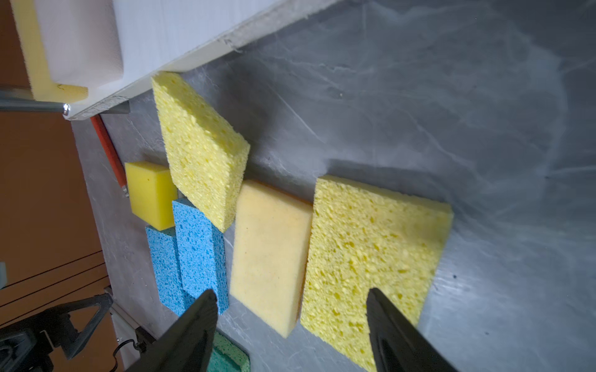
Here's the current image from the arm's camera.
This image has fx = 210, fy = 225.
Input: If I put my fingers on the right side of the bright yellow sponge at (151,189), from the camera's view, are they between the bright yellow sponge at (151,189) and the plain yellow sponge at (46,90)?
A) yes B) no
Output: B)
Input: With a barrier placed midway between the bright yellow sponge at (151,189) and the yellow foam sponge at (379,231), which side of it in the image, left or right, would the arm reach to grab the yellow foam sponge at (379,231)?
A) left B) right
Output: B)
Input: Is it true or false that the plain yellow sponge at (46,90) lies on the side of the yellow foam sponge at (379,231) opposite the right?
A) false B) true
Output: B)
